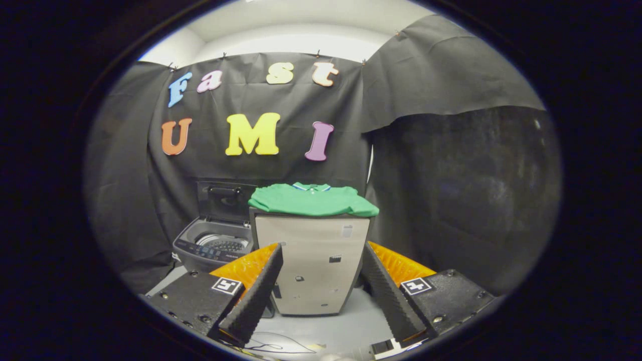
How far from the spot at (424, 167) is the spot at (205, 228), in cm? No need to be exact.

It comes to 115 cm.

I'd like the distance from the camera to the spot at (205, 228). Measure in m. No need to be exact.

It's 0.70 m away.

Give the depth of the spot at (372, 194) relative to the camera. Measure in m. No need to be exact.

I'd estimate 1.08 m.

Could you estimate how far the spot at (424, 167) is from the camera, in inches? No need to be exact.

Approximately 25 in.

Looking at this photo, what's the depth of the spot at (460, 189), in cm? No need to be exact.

Around 45 cm.

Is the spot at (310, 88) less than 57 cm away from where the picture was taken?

No

